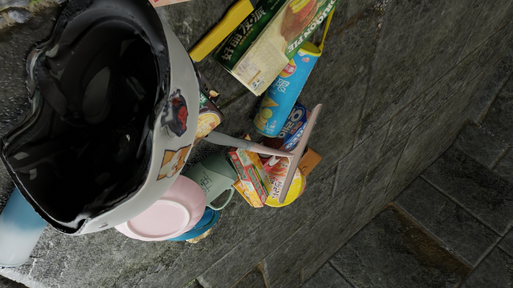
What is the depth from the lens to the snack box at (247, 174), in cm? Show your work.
Edge pixels: (235, 148), (262, 207)
Actual size across the line of sight ≈ 14.9 cm
Apparent size = √((262 - 235)² + (207 - 148)²) = 65 px
Focal length ≈ 370 px
Distance = focal length · actual size / apparent size = 370 · 14.9 / 65 = 84.8 cm
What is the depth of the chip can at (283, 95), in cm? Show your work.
Edge pixels: (309, 41), (261, 134)
Actual size across the line of sight ≈ 22.3 cm
Apparent size = √((309 - 261)² + (134 - 41)²) = 105 px
Distance = focal length · actual size / apparent size = 370 · 22.3 / 105 = 78.6 cm
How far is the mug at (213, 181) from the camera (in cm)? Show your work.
Edge pixels: (197, 162), (227, 204)
Actual size across the line of sight ≈ 11.1 cm
Apparent size = √((227 - 197)² + (204 - 162)²) = 52 px
Distance = focal length · actual size / apparent size = 370 · 11.1 / 52 = 79.0 cm
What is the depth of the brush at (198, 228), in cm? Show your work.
Edge pixels: (167, 240), (219, 211)
Actual size across the line of sight ≈ 13.6 cm
Apparent size = √((219 - 167)² + (240 - 211)²) = 60 px
Distance = focal length · actual size / apparent size = 370 · 13.6 / 60 = 83.9 cm
